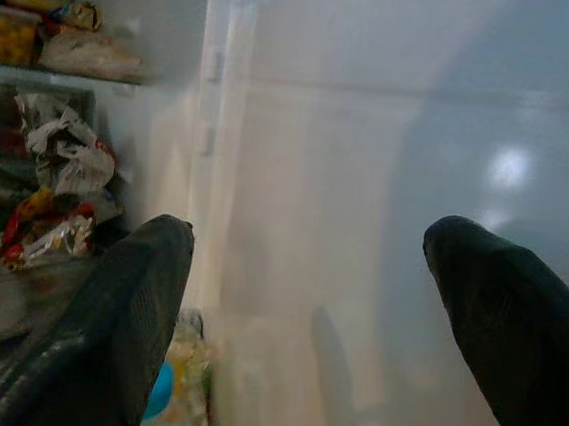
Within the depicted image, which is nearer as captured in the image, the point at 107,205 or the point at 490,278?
the point at 490,278

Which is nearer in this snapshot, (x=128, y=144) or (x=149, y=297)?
(x=149, y=297)

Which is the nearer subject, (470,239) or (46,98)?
(470,239)

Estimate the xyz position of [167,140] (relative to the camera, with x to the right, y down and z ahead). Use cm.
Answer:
(-15.3, -9.4, 48.0)

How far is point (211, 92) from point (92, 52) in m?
0.167

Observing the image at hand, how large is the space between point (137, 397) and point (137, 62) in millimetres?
494

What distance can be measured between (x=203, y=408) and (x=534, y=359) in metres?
0.360

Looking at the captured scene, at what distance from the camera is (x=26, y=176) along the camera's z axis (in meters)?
0.517

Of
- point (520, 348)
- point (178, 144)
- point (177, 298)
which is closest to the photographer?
point (520, 348)

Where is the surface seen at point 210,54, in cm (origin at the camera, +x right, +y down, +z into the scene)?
(-7.3, -15.6, 36.2)

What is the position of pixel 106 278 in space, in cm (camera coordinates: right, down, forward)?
(-3.1, 1.1, 6.4)

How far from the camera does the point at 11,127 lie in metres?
0.542

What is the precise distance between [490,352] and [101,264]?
80mm

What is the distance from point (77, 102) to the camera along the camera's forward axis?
0.580m

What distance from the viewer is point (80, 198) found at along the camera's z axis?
20.69 inches

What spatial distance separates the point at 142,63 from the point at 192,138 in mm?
144

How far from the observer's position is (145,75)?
0.492m

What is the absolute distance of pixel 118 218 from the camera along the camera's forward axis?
567mm

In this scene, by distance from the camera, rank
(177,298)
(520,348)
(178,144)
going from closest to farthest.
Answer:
1. (520,348)
2. (177,298)
3. (178,144)

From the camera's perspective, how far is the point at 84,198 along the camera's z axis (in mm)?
526

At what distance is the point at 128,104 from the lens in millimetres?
531

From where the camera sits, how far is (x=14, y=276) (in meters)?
0.479

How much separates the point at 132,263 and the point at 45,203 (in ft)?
1.749
